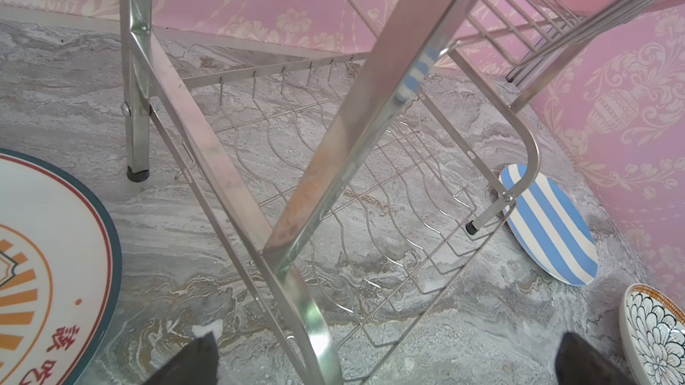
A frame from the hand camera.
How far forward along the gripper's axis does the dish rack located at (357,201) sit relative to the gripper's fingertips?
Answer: ~28.1 cm.
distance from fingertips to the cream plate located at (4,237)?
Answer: ~29.2 cm.
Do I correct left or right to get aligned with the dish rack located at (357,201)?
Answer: Left.
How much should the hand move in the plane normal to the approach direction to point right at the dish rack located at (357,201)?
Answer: 3.4 cm to the left; 14.4 cm down.
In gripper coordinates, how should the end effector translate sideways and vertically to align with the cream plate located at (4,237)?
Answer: 25.7 cm to the left; 6.5 cm down.
